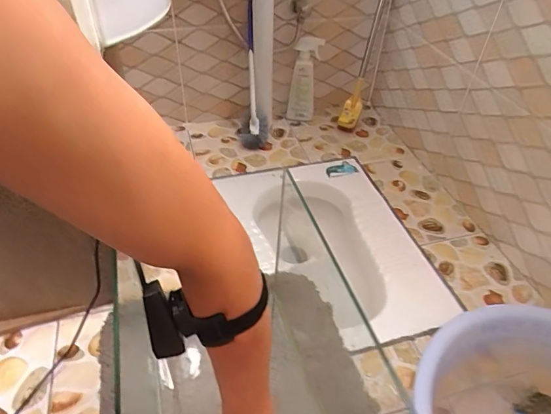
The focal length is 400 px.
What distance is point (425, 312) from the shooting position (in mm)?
763

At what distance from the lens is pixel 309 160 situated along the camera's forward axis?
1.10m

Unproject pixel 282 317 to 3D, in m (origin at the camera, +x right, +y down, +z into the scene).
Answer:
(0.013, 0.201, 0.736)

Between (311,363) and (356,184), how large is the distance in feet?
1.68

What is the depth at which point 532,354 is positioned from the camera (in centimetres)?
68.7

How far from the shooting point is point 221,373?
0.41 meters

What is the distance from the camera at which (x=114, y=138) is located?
219 millimetres

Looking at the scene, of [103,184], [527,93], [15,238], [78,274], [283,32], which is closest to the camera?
[103,184]

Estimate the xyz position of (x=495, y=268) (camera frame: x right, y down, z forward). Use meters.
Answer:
(0.463, 0.130, 0.850)

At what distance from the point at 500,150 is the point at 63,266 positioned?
2.821 ft

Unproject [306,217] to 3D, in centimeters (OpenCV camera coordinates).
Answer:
(7.4, 2.6, 95.5)

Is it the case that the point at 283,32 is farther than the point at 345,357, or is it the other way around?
the point at 283,32

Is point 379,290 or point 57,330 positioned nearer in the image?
point 57,330

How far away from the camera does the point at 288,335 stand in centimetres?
70.9

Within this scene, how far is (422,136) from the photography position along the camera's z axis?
110.0cm

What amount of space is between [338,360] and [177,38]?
2.905ft

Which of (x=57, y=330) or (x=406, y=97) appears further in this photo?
(x=406, y=97)

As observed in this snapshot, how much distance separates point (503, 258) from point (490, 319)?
31.4 centimetres

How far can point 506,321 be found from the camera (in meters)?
0.61

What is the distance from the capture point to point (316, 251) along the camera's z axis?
1.02 metres

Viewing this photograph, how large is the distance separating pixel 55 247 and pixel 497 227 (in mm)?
870

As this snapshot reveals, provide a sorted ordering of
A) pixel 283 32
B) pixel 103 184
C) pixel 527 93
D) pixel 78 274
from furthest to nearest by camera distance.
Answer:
pixel 283 32
pixel 527 93
pixel 78 274
pixel 103 184

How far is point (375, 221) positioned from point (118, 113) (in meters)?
0.81
